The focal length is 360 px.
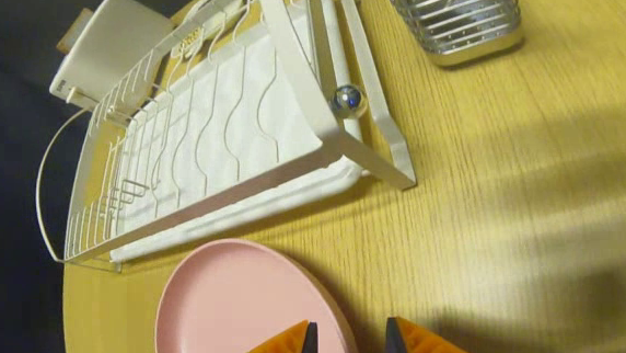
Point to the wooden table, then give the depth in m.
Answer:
[623,137], 0.132 m

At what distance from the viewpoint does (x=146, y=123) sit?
1.531ft

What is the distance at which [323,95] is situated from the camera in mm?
132

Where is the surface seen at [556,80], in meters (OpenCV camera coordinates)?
(0.140, -0.066, 0.168)

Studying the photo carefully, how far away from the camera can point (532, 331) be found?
127 mm

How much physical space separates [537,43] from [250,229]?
10.10 inches

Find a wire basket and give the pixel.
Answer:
(458,0)

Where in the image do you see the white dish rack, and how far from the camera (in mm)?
(229, 115), 337 mm

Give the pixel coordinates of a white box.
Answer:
[107,48]

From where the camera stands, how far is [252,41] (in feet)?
1.238

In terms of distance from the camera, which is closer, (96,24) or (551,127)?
(551,127)

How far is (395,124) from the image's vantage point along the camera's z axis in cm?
21.6

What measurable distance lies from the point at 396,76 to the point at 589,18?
15.2 centimetres

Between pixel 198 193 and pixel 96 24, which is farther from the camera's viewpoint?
pixel 96 24

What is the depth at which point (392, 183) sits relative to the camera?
0.627 feet

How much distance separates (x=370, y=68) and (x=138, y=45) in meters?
0.456

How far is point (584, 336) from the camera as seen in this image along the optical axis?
0.109m

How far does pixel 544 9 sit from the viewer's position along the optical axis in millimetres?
189

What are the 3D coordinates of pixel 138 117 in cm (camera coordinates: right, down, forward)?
(-26.1, -10.0, 48.4)

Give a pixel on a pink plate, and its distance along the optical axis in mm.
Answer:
(233, 311), 244 mm

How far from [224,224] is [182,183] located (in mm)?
111

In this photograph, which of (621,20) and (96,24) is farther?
(96,24)
